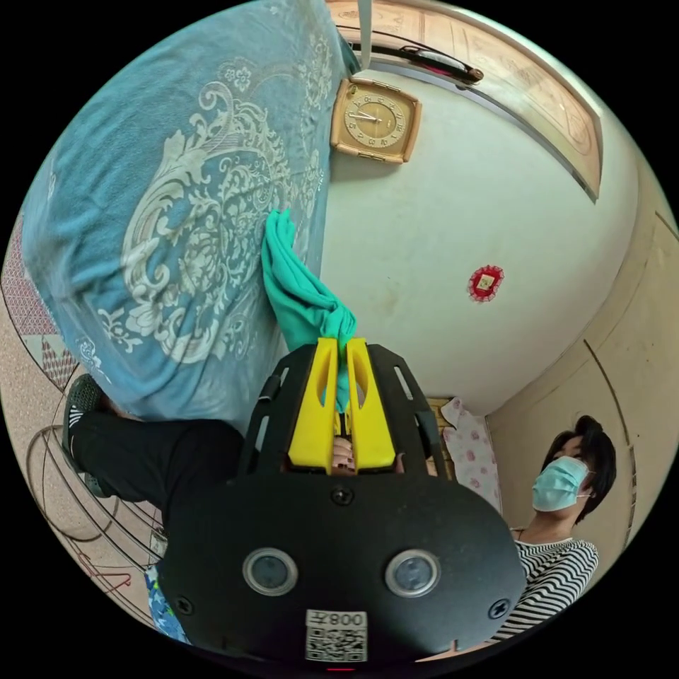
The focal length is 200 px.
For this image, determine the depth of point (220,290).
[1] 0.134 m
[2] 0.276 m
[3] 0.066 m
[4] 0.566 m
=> 2
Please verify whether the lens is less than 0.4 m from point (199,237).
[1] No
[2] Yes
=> 2
